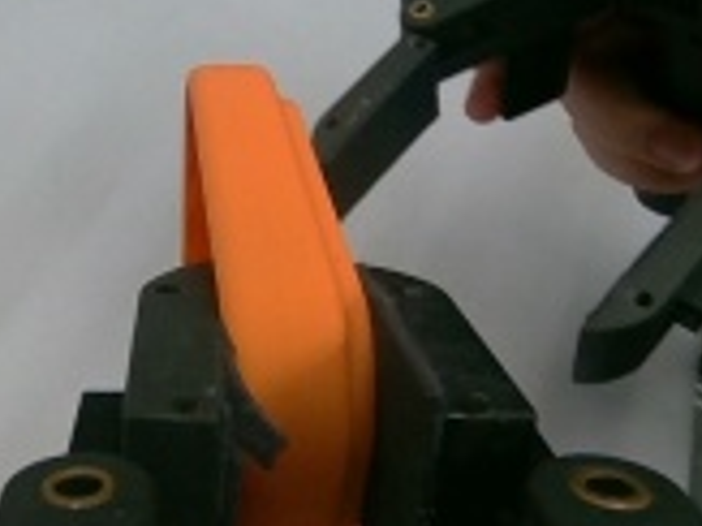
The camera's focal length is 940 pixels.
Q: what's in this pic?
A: A wrist-camera view of dark gripper jaws around an orange object with rounded corners, with a second dark gripper and part of a hand at upper right.
Q: How far is point (x=497, y=480) from me, looking through this camera?
A: Close to 0.079 metres.
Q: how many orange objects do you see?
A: There is one orange object.
Q: How far away from the viewer does the point @ (x=273, y=312) sit?
A: It's roughly 0.095 metres from the lens.
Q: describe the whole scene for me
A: Dark gripper jaws at the bottom of the view are on either side of an upright orange piece with rounded edges. Another dark gripper with its jaws apart comes in from the upper right, with part of a person's hand beside it. The background is a plain, pale grey-white surface.
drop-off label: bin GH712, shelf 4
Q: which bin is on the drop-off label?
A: The bin is GH712.
